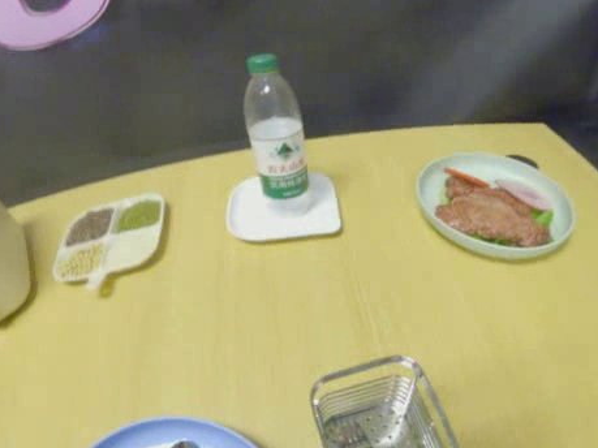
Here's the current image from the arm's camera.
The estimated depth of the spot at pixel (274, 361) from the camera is 37cm.
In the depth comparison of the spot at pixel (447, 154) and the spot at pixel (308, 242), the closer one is the spot at pixel (308, 242).
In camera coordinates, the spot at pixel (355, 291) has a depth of 43cm.
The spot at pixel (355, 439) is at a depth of 29cm.
